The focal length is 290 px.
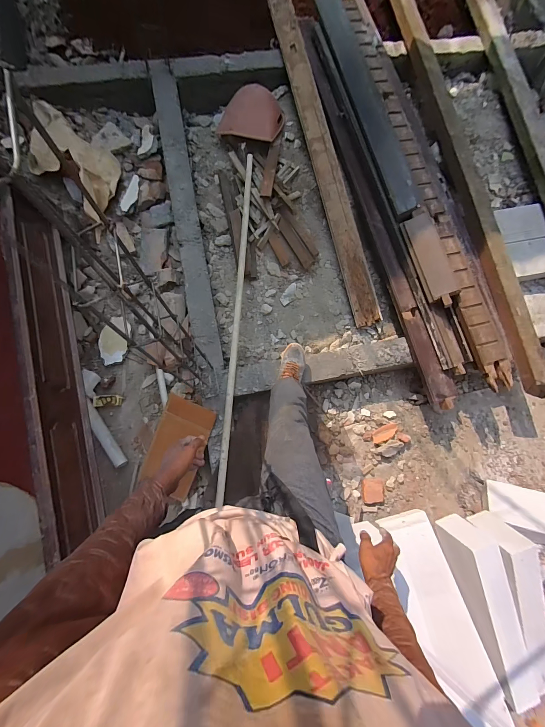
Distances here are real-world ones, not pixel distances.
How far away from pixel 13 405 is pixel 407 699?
1468 mm

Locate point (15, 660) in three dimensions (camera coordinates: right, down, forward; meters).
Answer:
(-0.208, 0.240, 0.238)

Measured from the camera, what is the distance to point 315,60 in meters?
1.715

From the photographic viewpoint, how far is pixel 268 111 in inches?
68.95

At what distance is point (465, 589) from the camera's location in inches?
45.49

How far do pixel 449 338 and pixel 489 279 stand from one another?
0.393 m

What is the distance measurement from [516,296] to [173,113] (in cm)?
214.0

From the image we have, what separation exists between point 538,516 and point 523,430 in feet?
1.541

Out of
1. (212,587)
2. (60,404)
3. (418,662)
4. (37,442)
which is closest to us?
(212,587)

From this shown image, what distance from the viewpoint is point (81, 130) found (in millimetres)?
1818

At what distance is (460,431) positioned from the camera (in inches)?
63.91

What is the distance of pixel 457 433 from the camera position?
1.618 metres

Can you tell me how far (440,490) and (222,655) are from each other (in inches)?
68.00

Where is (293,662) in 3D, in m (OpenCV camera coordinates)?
(0.015, 0.212, 0.208)

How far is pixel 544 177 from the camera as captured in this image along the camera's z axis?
1.669 meters

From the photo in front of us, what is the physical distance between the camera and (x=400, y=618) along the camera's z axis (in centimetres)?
48.4

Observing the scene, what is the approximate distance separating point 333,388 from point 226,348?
623 mm

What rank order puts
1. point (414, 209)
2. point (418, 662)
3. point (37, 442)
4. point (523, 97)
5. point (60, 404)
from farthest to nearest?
point (523, 97) > point (414, 209) > point (60, 404) > point (37, 442) > point (418, 662)

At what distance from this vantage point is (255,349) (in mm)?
1565

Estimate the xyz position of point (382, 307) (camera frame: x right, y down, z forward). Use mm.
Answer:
(623, -320, 1670)

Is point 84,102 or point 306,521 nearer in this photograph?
point 306,521

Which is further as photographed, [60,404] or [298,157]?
[298,157]
